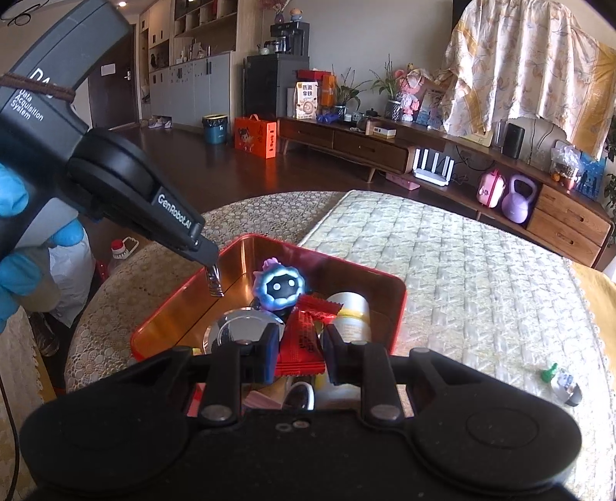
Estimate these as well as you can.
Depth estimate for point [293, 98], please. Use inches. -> About 79.4in
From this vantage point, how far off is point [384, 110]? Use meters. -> About 1.804m
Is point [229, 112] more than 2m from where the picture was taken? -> Yes
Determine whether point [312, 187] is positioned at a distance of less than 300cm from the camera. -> Yes
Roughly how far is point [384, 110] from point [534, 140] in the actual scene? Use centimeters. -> About 108.6cm
